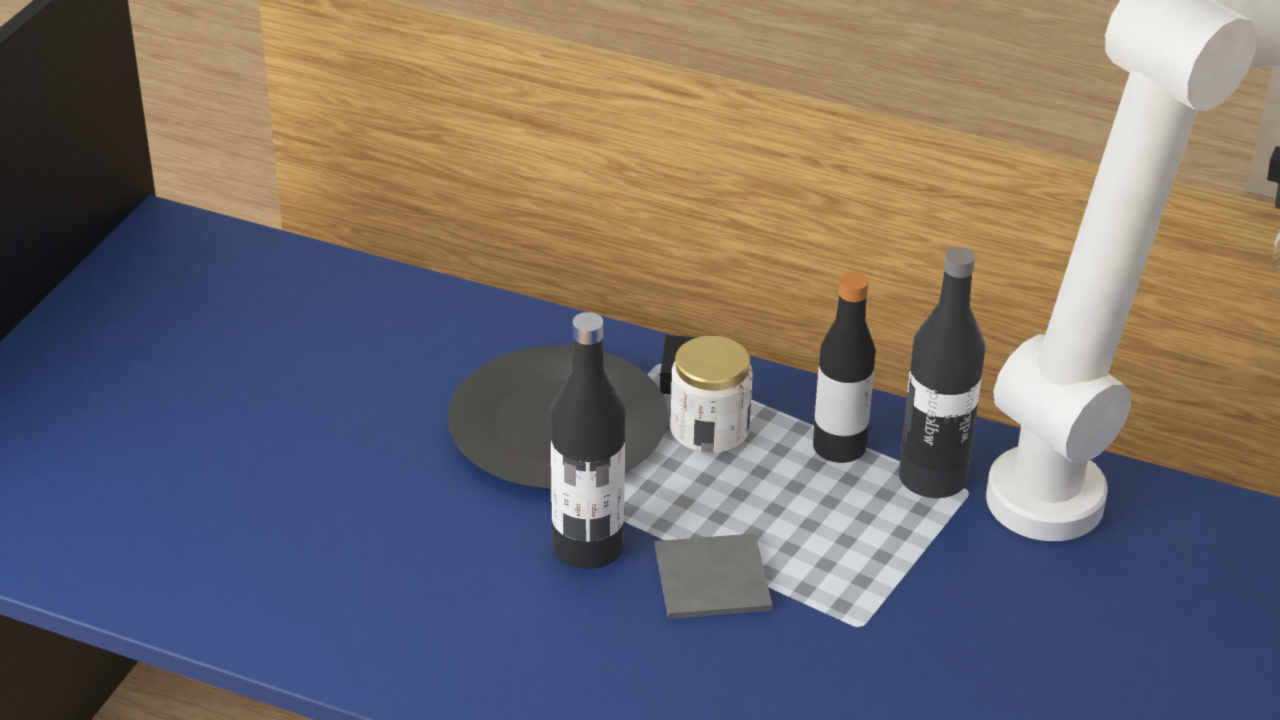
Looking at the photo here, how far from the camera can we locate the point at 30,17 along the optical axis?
262.7 centimetres

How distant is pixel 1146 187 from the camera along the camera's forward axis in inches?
89.67

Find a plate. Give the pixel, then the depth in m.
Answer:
(519,412), 2.641 m

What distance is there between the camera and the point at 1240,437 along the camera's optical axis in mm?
2939

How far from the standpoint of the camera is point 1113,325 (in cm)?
236.3

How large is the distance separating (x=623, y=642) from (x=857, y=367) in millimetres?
398

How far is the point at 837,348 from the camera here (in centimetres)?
249.8

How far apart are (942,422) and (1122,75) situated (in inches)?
86.84

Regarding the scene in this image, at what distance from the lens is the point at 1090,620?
2.404m

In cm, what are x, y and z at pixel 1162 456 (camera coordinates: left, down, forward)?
(-67.3, 12.4, 300.5)

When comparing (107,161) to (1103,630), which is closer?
(1103,630)

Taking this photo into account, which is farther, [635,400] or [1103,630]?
[635,400]

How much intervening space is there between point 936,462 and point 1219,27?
22.99 inches

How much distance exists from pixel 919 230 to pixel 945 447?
1.694ft

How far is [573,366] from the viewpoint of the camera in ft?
7.614

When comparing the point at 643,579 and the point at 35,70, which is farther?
the point at 35,70

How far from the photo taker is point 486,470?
2549 mm

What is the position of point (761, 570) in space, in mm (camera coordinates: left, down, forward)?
(-127, 220, 2442)
